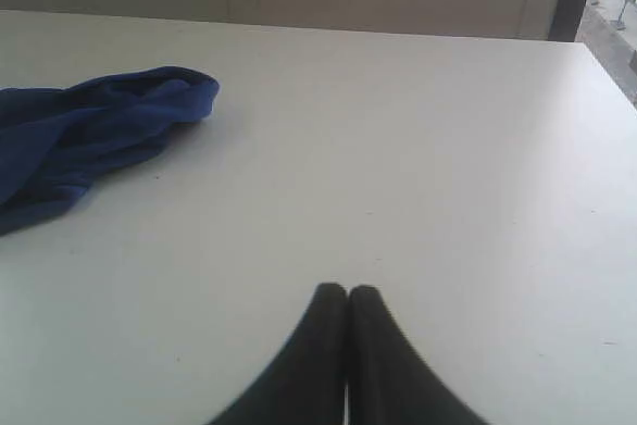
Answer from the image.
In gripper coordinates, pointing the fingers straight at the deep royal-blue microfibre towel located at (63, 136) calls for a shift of 22 centimeters left and 4 centimeters down.
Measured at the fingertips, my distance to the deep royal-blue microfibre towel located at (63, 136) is 38 centimeters.
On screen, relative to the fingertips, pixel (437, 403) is lower.
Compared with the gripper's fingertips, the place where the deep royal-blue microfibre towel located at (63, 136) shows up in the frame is higher.
